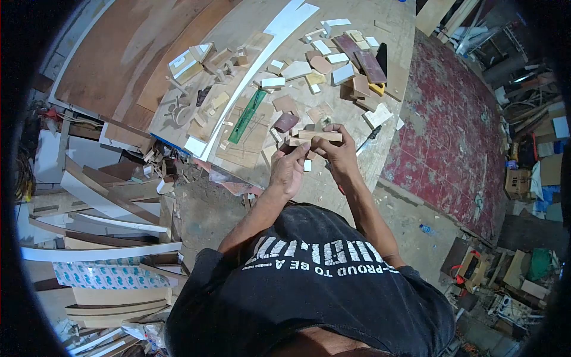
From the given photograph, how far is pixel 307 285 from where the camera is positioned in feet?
0.658

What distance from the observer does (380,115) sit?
0.716 metres

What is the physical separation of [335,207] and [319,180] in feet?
0.428

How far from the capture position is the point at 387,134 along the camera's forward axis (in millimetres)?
741

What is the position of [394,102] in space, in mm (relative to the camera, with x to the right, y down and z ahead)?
(489, -404, 740)

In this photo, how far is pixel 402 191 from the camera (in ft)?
4.467

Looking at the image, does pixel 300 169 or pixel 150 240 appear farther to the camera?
pixel 150 240

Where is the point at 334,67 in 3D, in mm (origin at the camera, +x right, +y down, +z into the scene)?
(188, -573, 748)

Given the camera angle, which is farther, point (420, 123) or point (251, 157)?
point (420, 123)

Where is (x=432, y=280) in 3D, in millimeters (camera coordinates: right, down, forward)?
(1672, 1168, 1530)

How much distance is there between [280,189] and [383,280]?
262 mm

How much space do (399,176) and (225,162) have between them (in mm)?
1323

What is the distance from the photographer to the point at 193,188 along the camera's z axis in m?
1.436

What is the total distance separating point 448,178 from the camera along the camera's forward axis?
138.2cm

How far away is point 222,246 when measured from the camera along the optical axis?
379mm

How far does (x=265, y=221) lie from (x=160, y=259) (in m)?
1.577

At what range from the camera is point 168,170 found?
1.380 meters

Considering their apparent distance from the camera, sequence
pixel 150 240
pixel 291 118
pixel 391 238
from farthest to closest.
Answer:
pixel 150 240
pixel 291 118
pixel 391 238

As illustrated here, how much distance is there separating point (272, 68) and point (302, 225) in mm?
671

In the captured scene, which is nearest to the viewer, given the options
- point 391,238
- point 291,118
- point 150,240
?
point 391,238

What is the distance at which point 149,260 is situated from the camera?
0.986 meters

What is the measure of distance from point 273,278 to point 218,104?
0.706m

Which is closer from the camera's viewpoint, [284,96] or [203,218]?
[284,96]
